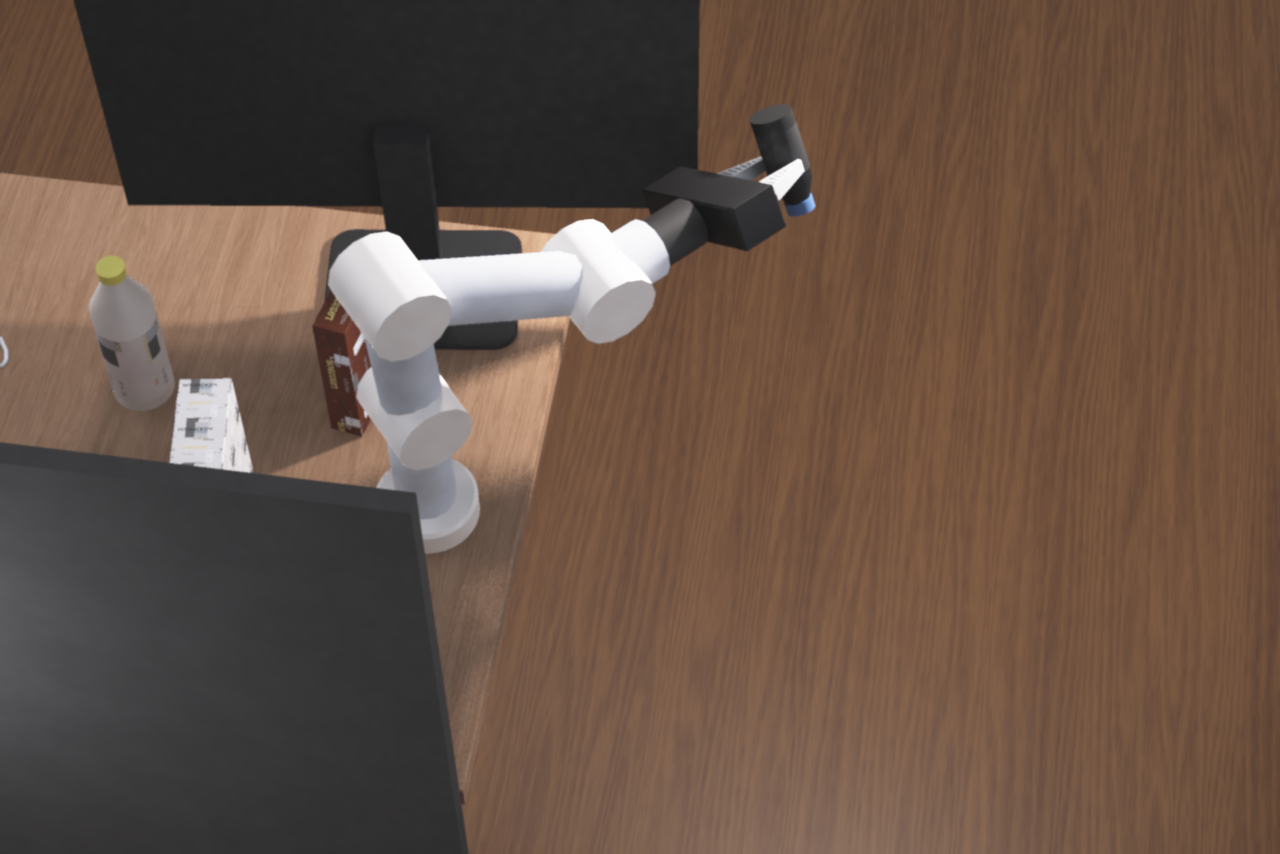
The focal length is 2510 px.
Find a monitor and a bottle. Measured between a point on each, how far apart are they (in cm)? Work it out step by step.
Monitor: at (398, 109), depth ≈ 260.9 cm
Bottle: at (783, 153), depth ≈ 255.9 cm
Gap in the image plane ≈ 40.0 cm
Depth gap = 260.9 − 255.9 = 5.0 cm
Distance = √(gap in the image plane² + depth gap²) = √(40.0² + 5.0²) = 40.3 cm
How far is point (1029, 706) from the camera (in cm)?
355.9
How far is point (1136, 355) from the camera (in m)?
3.92
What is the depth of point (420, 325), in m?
2.36
